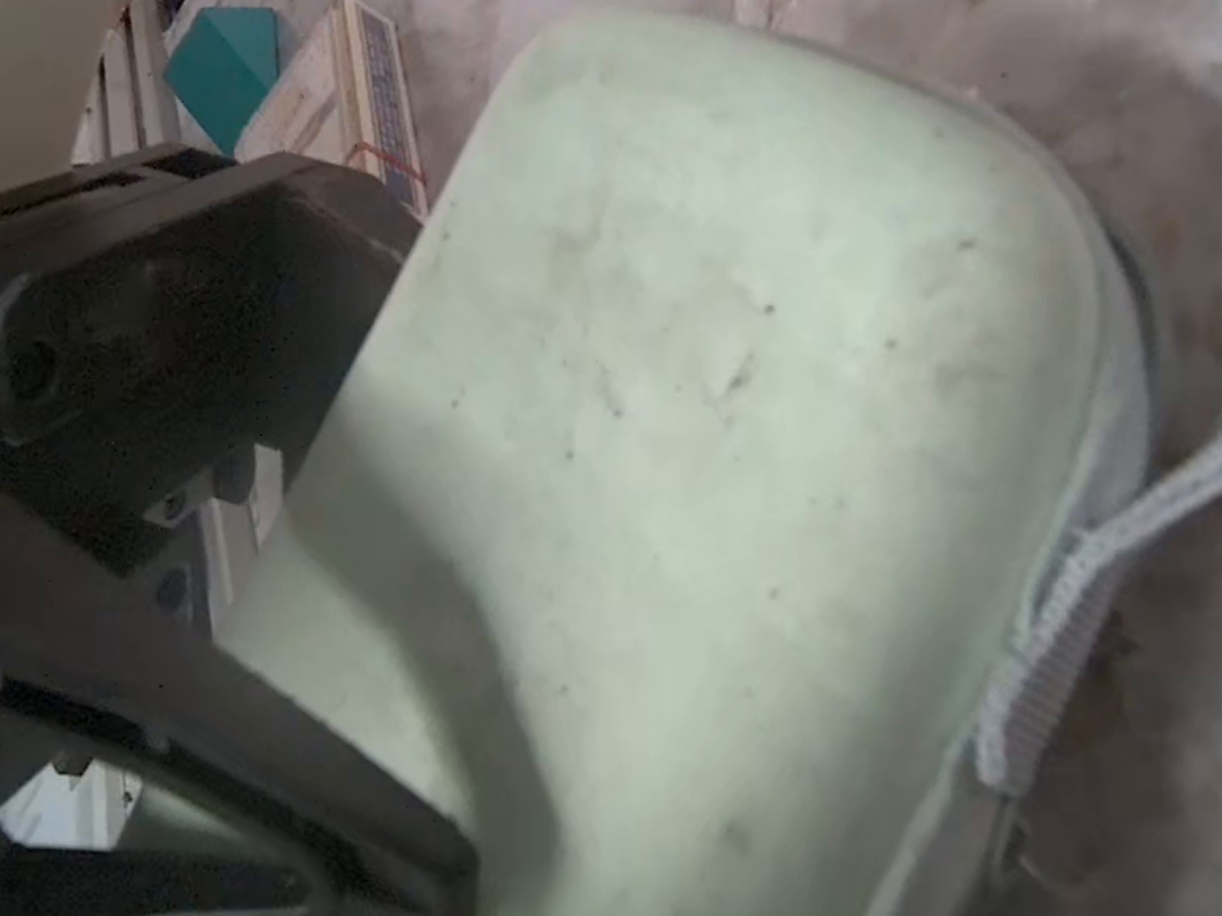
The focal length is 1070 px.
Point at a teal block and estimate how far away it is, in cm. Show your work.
Location: (225, 67)
Edge pixels: (193, 118), (259, 8)
Apparent span = sqrt((259 - 193)^2 + (118 - 8)^2) = 128 px
Physical span ≈ 4.5 cm
Distance from the camera = focal length * physical span / apparent span = 1070 * 4.5 / 128 = 37.6 cm
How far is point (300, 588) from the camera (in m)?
0.13
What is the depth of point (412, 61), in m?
0.29
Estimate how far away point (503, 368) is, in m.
0.12
